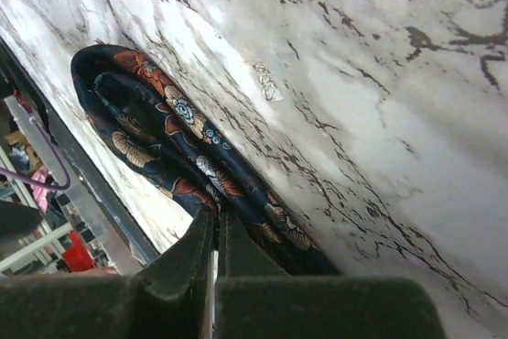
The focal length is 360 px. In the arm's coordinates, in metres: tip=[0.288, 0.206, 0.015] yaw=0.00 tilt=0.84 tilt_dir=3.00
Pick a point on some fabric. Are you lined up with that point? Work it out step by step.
Fabric: at (139, 113)
Where the gripper would land if lowered vertically: (234, 205)
Error right in the image ≈ -0.046 m
Error up in the image ≈ 0.029 m
Image right, in the arm's axes = (cos(yaw), sin(yaw)) = (cos(0.00), sin(0.00)) = (1.000, 0.000)
Image up, in the arm's axes = (-sin(yaw), cos(yaw)) = (0.000, 1.000)
Move = error right × image right + error up × image up = -0.046 × (1.000, 0.000) + 0.029 × (0.000, 1.000) = (-0.046, 0.029) m
New position = tip + move = (0.288, 0.206) + (-0.046, 0.029) = (0.242, 0.235) m
Length of the move = √((-0.046)² + 0.029²) = 0.054 m
Lined up (within 0.02 m)? 0.054 ≥ 0.02, so no
